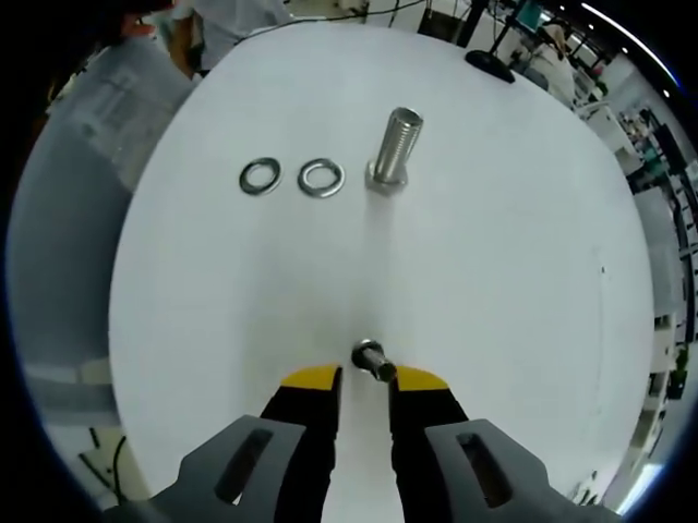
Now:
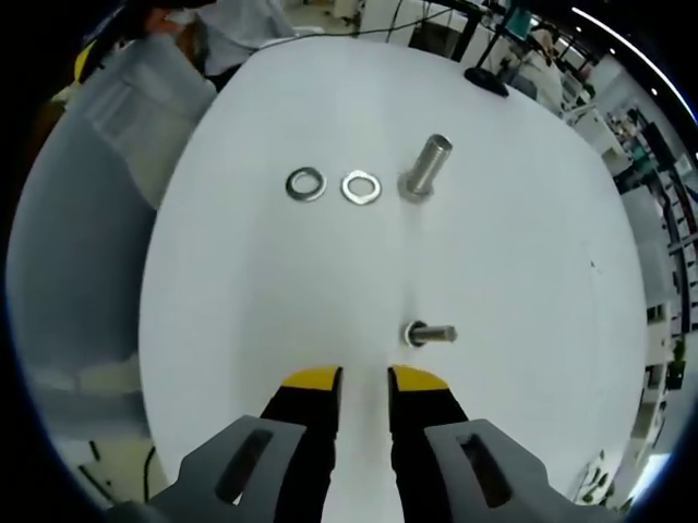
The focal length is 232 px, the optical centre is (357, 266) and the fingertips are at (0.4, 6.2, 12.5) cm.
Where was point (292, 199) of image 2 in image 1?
[246, 193]
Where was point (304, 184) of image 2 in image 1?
[259, 176]
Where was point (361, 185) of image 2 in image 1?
[322, 175]
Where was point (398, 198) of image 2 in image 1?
[365, 189]
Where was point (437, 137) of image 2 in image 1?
[403, 111]
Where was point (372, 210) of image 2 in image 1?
[334, 203]
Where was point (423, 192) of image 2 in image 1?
[394, 181]
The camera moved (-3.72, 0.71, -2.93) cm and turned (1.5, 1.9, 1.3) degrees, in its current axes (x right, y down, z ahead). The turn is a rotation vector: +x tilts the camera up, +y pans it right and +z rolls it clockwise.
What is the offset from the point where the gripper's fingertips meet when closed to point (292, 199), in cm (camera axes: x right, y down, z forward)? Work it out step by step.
Same point in image 1: (246, 193)
Lens distortion: too large to triangulate
Depth by eye ≈ 18.6 cm
Right of the camera ≈ -5.5 cm
Down from the camera ≈ -5.6 cm
From the fingertips = (right, down, depth) - fingertips = (-5.5, -5.6, 18.6) - (0.4, 6.2, 12.5) = (-5.9, -11.8, 6.1) cm
Would the fingertips close on that exact spot? no
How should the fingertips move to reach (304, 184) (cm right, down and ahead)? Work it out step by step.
Same point in image 1: (259, 176)
Lens distortion: too large to triangulate
Depth by eye ≈ 19.1 cm
Right of the camera ≈ -4.7 cm
Down from the camera ≈ -7.2 cm
From the fingertips = (right, down, depth) - fingertips = (-4.7, -7.2, 19.1) - (0.4, 6.2, 12.5) = (-5.1, -13.4, 6.6) cm
Would the fingertips close on that exact spot? no
